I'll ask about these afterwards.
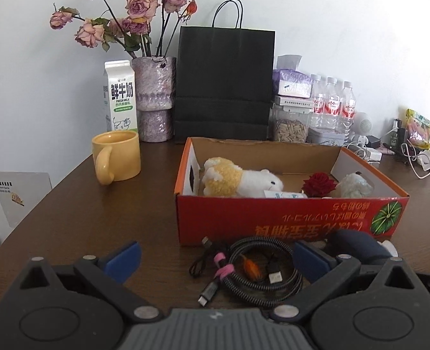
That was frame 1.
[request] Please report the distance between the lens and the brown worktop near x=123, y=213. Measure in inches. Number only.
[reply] 13.1
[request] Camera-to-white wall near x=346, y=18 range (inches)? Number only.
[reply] 23.4
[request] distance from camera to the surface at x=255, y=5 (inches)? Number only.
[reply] 23.4
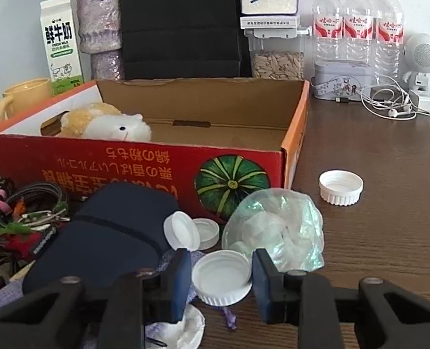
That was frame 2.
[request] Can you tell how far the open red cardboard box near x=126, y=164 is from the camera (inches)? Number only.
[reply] 11.4
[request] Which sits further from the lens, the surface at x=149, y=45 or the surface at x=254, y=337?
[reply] surface at x=149, y=45
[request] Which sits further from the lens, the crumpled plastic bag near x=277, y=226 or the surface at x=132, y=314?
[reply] crumpled plastic bag near x=277, y=226
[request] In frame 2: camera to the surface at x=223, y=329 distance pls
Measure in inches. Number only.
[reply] 7.7
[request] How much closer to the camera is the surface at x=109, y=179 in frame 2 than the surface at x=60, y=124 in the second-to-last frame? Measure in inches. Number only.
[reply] 16.7
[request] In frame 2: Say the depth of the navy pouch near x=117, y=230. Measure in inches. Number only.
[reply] 8.6
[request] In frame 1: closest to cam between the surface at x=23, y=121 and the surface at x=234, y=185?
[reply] surface at x=234, y=185
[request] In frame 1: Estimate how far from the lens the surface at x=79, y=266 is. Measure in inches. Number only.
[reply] 3.1
